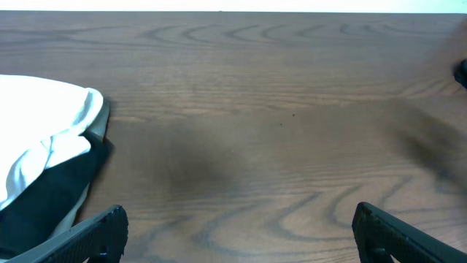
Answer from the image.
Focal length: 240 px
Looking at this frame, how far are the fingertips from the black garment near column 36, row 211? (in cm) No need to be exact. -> 28
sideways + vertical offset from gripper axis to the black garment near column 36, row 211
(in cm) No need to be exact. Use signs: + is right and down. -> [-22, 12]
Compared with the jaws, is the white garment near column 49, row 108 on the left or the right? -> left
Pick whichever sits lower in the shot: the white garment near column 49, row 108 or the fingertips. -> the fingertips
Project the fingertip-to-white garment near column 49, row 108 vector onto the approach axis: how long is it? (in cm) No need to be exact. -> 22
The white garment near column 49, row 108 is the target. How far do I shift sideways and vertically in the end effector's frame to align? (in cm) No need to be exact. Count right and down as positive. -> [-25, 4]
